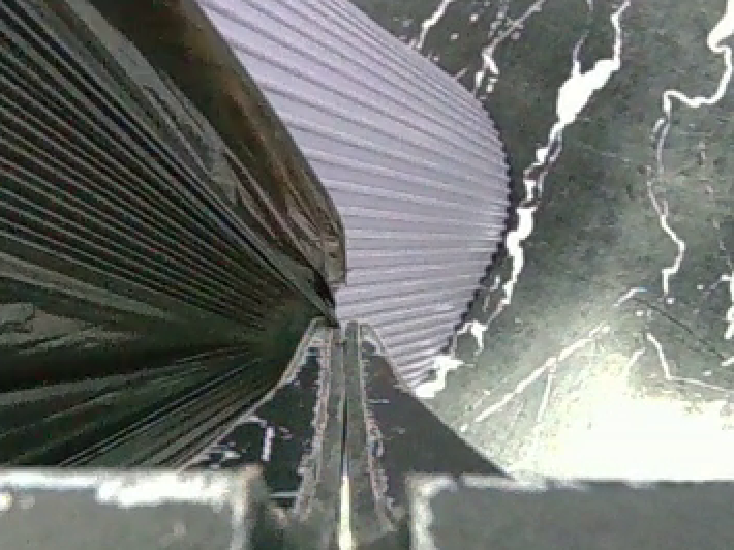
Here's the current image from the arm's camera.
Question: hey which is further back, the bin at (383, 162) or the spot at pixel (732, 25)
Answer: spot at pixel (732, 25)

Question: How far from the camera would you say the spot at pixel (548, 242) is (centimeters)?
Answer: 30

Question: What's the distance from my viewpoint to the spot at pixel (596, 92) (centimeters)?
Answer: 29

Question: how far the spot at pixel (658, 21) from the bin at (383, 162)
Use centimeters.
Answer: 13

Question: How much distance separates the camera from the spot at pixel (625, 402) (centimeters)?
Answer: 29

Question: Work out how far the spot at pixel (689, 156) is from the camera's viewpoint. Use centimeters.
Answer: 28

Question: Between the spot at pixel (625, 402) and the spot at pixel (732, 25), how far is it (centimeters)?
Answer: 14

